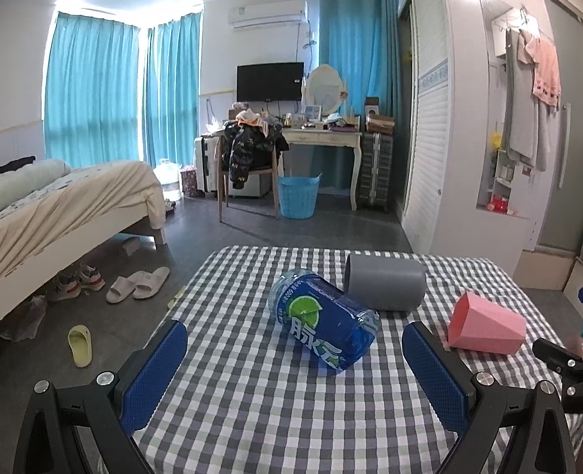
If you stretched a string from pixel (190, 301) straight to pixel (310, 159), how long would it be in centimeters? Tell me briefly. About 250 centimeters, straight-line.
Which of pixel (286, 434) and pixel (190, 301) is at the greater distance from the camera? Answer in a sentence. That would be pixel (190, 301).
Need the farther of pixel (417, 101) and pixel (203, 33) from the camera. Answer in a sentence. The more distant is pixel (203, 33).
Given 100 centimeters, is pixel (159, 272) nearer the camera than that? Nope
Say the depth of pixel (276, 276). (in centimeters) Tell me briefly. Roughly 41 centimeters from the viewpoint.
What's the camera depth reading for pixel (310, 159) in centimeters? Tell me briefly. 265 centimeters from the camera.
